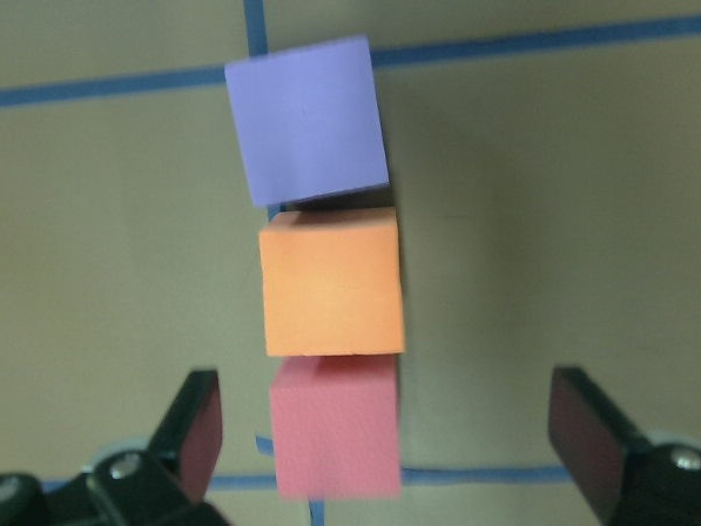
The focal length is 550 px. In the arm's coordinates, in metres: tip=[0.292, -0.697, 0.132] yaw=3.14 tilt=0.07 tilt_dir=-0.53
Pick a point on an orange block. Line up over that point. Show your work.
Orange block: pixel (331, 284)
Spot straight below the gripper: (387, 300)
Gap right in the image ≈ -0.024 m
Gap up in the image ≈ 0.007 m
Image right, in the arm's axes = (cos(yaw), sin(yaw)) = (cos(3.14), sin(3.14)) = (-1.000, 0.002)
Image up, in the arm's axes = (-sin(yaw), cos(yaw)) = (-0.002, -1.000)
Move = gap right × image right + gap up × image up = -0.024 × (-1.000, 0.002) + 0.007 × (-0.002, -1.000) = (0.024, -0.007) m
New position = tip + move = (0.292, -0.697) + (0.024, -0.007) = (0.316, -0.704) m
Length of the move = √(0.024² + (-0.007)²) = 0.025 m
Already lined up (within 0.02 m)? 0.025 ≥ 0.02, so no
